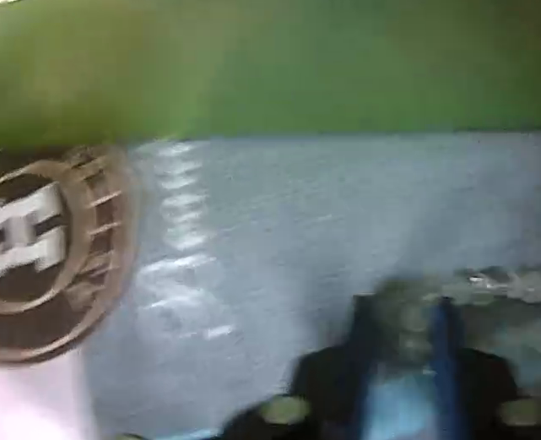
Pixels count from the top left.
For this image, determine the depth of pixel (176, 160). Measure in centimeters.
14.9 centimeters
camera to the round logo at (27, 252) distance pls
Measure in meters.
0.148 meters
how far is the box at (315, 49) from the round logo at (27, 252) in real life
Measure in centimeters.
10.6 centimeters
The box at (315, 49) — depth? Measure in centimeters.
10.4 centimeters
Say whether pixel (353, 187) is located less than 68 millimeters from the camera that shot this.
no
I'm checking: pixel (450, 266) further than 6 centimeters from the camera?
yes
